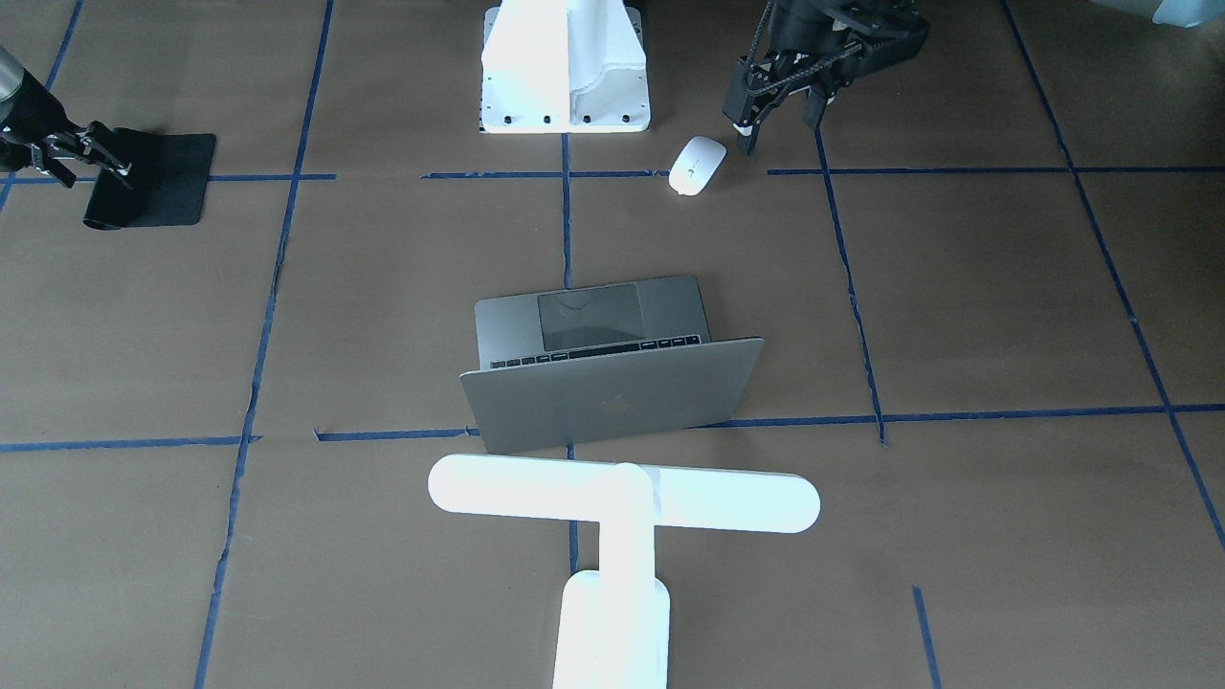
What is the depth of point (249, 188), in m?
0.966
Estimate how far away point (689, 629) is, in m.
0.747
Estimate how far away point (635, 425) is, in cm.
82.8
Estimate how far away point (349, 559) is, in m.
0.757
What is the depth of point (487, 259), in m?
0.929
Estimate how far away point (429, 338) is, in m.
0.880
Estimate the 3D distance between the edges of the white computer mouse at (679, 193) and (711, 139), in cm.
10.9
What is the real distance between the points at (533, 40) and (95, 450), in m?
0.788
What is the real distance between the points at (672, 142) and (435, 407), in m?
0.542
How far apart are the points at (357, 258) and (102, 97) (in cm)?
51.4
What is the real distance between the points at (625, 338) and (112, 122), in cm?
85.0
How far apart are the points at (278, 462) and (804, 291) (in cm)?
72.2
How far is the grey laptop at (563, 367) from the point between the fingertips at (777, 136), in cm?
33.5
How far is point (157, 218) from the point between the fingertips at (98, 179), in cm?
8.0
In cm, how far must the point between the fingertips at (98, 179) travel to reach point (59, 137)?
9.5
